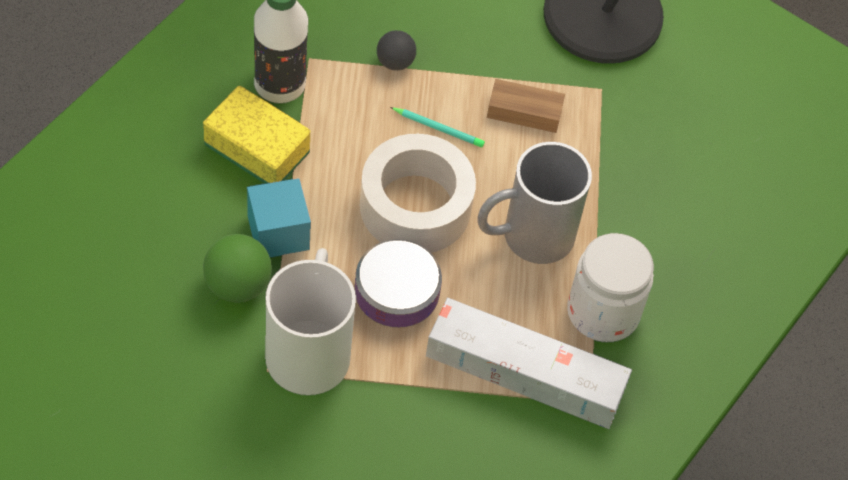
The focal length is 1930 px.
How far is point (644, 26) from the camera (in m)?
2.104
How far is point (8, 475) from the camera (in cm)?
179.1
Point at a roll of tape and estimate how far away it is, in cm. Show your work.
Location: (426, 164)
Edges: (362, 180), (472, 202)
Size in the image = √((472 − 362)² + (202 − 180)²) = 112 px
Physical size ≈ 11.3 cm
Depth = focal length × physical size ÷ size in the image = 1930 × 11.3 ÷ 112 = 194.7 cm
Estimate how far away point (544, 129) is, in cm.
203.7
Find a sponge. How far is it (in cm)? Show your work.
Location: (256, 136)
Edges: (215, 110), (298, 163)
Size in the image = √((298 − 215)² + (163 − 110)²) = 98 px
Physical size ≈ 10.1 cm
Depth = focal length × physical size ÷ size in the image = 1930 × 10.1 ÷ 98 = 198.9 cm
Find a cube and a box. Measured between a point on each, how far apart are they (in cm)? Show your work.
Cube: at (279, 217), depth ≈ 189.6 cm
Box: at (527, 362), depth ≈ 184.5 cm
Gap in the image plane ≈ 27.8 cm
Depth gap = 189.6 − 184.5 = 5.1 cm
Total distance = √(gap in the image plane² + depth gap²) = √(27.8² + 5.1²) = 28.3 cm
